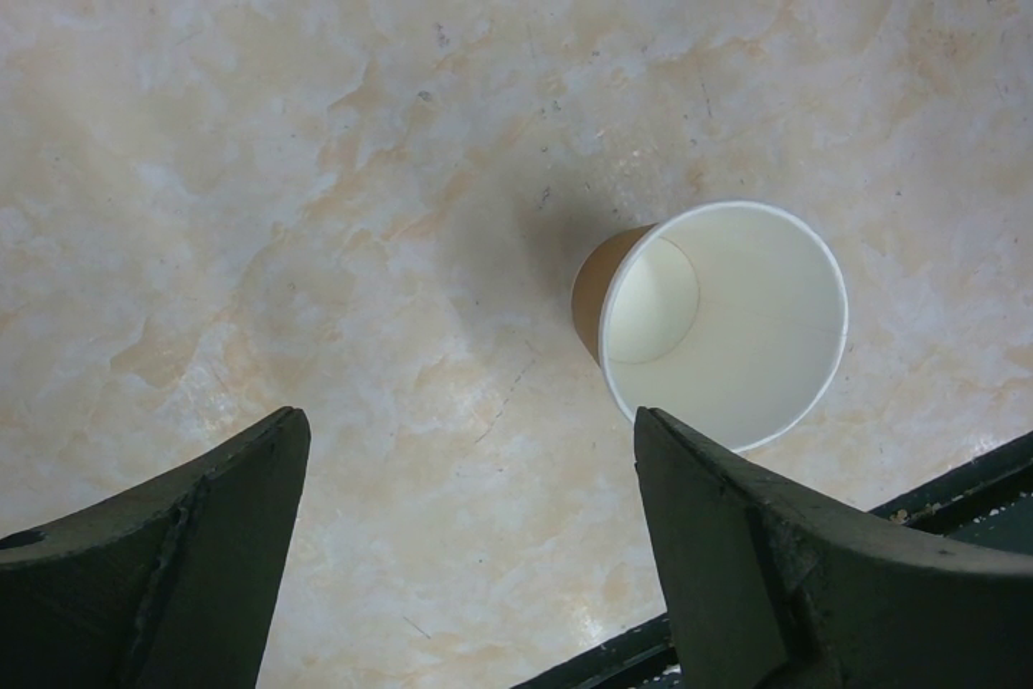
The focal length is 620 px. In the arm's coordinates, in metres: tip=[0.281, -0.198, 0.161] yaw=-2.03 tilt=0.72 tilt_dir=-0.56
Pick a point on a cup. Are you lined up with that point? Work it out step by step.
Cup: pixel (710, 294)
Going straight down, the gripper lands at: (439, 339)
Offset right in the image ≈ 0.127 m
Offset up in the image ≈ 0.021 m
Image right, in the arm's axes = (cos(yaw), sin(yaw)) = (cos(-2.03), sin(-2.03)) = (-0.443, -0.896)
Image up, in the arm's axes = (-sin(yaw), cos(yaw)) = (0.896, -0.443)
Move = offset right × image right + offset up × image up = 0.127 × (-0.443, -0.896) + 0.021 × (0.896, -0.443) = (-0.037, -0.123) m
New position = tip + move = (0.281, -0.198) + (-0.037, -0.123) = (0.244, -0.321) m
Length of the move = √((-0.037)² + (-0.123)²) = 0.128 m
Lined up (within 0.02 m)? 0.128 ≥ 0.02, so no
